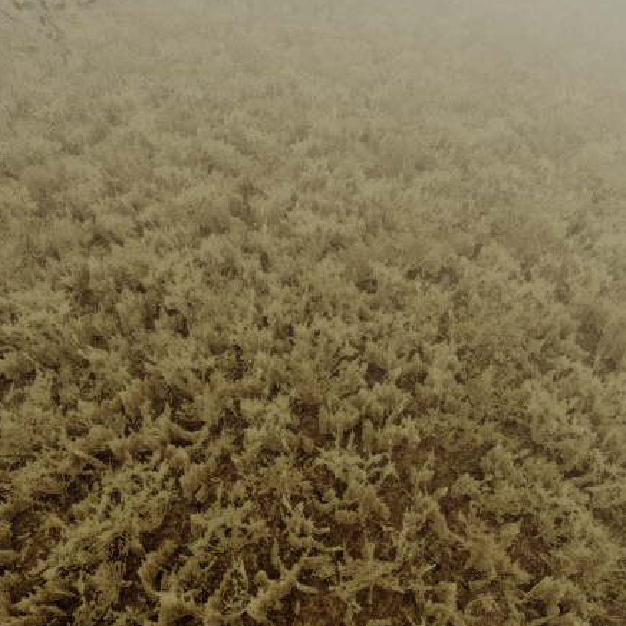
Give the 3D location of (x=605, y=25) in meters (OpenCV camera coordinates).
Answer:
(8.99, -8.82, 13.33)

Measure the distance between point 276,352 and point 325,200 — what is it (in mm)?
2781

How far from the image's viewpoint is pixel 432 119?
8.35m

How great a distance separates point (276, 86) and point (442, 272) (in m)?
5.50

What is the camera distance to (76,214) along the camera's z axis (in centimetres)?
687

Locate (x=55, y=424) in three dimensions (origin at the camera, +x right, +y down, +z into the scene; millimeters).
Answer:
(-2186, 971, 4254)

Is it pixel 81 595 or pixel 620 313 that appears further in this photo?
pixel 620 313

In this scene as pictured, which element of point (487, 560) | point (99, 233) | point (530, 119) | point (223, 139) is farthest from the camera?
point (530, 119)

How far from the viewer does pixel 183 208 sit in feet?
20.7

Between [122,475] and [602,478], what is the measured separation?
164 inches

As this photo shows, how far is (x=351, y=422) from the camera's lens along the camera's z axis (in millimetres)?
4328

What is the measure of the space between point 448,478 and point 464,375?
117 cm

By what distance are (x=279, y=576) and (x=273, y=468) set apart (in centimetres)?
81

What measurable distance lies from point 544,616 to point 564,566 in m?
0.40

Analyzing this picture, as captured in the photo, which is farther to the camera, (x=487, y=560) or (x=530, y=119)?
(x=530, y=119)

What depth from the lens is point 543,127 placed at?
327 inches

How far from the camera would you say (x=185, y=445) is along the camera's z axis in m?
4.38

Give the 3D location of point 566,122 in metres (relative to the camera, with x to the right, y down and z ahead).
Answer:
(4.73, -3.53, 8.11)

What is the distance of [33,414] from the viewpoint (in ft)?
14.1

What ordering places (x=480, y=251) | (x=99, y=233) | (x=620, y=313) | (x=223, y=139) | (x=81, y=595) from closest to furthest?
(x=81, y=595), (x=620, y=313), (x=480, y=251), (x=99, y=233), (x=223, y=139)

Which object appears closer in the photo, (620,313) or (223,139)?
(620,313)

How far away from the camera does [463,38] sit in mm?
12169

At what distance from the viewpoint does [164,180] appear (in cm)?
696
